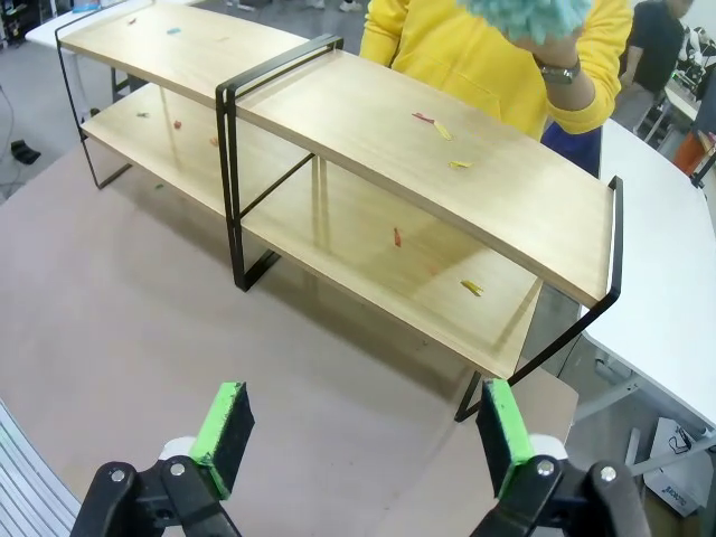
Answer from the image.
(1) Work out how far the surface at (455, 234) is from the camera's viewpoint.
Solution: 56.4 cm
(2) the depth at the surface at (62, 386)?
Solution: 48.9 cm
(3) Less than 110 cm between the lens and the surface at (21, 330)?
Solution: yes
